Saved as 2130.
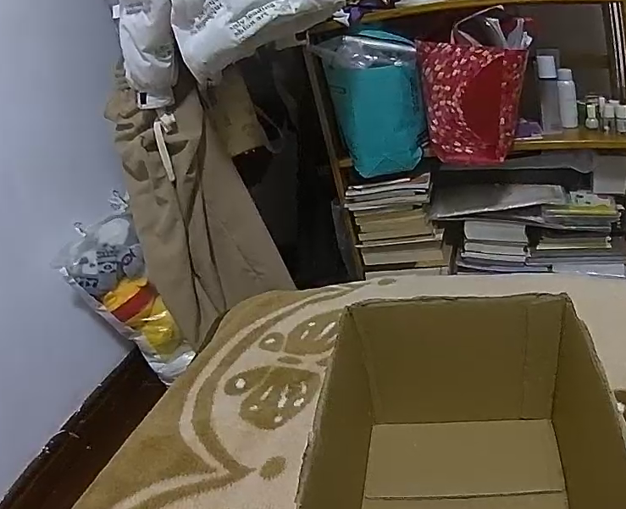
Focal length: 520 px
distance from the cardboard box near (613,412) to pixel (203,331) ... 43.6 inches.
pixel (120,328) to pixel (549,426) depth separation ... 34.6 inches.
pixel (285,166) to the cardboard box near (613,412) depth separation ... 43.2 inches.
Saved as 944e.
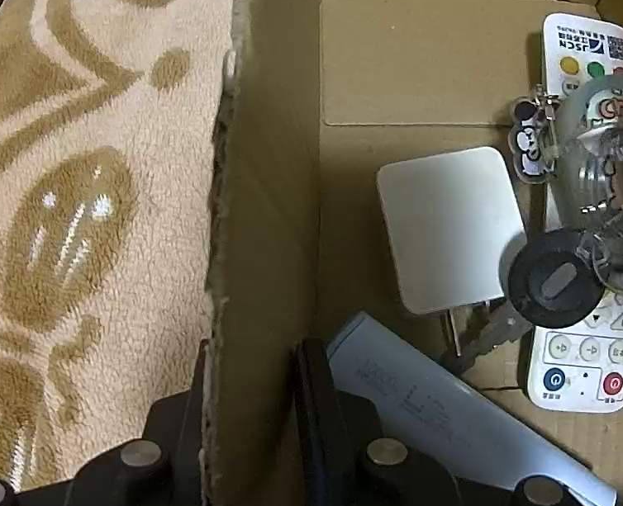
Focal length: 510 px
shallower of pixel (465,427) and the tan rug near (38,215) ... Pixel (465,427).
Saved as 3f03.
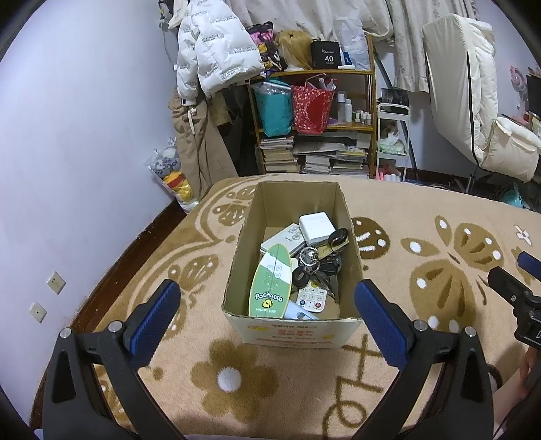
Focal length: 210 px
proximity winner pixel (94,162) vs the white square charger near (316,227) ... The white square charger near (316,227).
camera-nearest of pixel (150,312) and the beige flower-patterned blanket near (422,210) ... Pixel (150,312).
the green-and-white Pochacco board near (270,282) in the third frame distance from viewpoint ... 11.2 inches.
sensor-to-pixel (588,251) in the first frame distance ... 43.5 inches.
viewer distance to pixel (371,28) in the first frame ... 41.0 inches.
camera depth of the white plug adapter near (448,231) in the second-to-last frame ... 6.1 inches.
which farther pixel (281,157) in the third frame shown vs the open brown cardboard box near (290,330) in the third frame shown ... Pixel (281,157) in the third frame shown.
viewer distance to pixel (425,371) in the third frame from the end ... 13.3 inches.
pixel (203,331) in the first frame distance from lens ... 48.4 inches.
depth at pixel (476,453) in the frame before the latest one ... 5.3 inches.
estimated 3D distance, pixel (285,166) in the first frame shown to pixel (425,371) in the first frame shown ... 40.0 inches.
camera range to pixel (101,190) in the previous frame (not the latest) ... 8.5 inches.
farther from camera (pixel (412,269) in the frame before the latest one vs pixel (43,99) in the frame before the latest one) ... Pixel (43,99) in the frame before the latest one.
